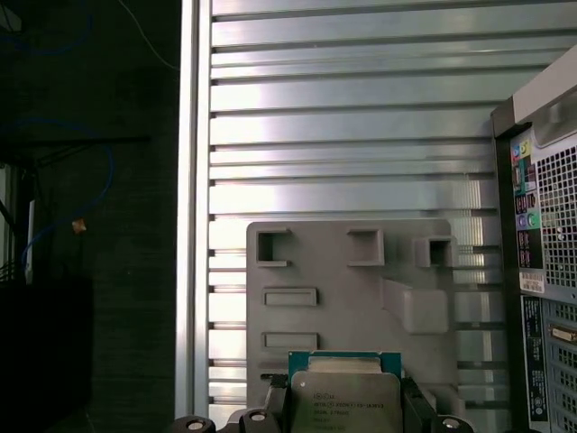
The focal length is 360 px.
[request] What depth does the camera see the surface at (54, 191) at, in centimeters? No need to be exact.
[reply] Maybe 133 centimeters.
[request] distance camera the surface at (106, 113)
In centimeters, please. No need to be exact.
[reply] It's about 134 centimeters away.
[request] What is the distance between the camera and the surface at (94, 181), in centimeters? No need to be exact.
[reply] 132 centimeters.
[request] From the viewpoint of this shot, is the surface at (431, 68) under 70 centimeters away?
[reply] yes
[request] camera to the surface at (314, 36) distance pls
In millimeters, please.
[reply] The depth is 408 millimeters.
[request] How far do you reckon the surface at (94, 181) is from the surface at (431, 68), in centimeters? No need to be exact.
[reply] approx 127 centimeters
